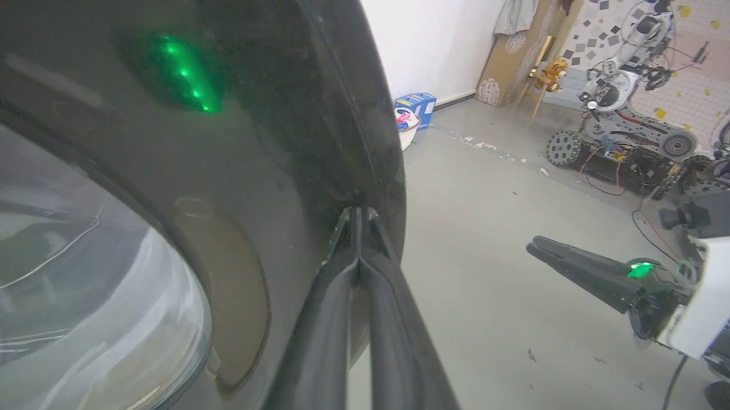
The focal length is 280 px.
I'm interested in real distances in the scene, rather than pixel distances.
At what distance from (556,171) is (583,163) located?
308mm

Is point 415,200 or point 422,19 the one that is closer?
point 415,200

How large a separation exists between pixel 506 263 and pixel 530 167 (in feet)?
3.217

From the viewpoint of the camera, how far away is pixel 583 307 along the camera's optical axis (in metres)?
0.828

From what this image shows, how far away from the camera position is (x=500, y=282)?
0.866 m

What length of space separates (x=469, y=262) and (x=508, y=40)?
2719mm

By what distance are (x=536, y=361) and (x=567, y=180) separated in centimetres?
134.8

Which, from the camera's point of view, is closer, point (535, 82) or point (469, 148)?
point (469, 148)

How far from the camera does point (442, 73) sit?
7.234 feet

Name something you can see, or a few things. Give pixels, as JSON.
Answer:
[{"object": "washing machine door", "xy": [256, 171]}]

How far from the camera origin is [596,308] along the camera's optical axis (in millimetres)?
827

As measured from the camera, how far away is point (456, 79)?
2467 millimetres

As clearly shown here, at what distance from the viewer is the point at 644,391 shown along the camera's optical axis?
628mm

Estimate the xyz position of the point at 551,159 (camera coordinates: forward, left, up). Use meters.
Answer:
(1.848, -1.273, 0.270)

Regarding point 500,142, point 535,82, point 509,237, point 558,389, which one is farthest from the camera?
point 535,82

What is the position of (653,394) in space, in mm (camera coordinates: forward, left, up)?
(618, -706, -476)

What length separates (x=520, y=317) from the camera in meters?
0.768

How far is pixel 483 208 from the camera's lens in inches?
47.47
